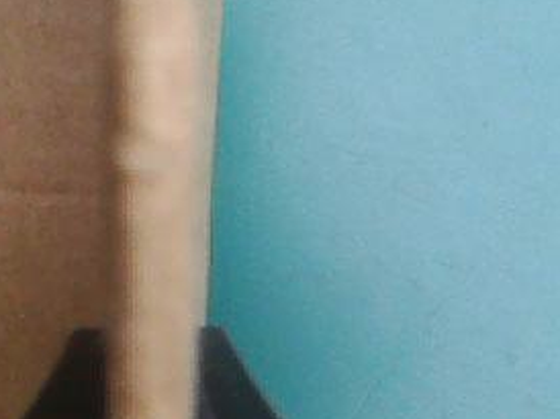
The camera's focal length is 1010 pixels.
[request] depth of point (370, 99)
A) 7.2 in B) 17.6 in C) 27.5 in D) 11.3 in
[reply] D) 11.3 in
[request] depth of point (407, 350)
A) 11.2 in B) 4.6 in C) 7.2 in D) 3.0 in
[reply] A) 11.2 in
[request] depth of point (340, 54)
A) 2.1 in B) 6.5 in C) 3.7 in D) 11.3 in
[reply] D) 11.3 in
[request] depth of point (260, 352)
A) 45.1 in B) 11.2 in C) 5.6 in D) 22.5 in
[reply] B) 11.2 in
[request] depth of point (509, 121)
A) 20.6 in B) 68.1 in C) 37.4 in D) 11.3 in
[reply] D) 11.3 in
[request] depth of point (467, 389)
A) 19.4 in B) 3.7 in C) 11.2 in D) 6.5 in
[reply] C) 11.2 in
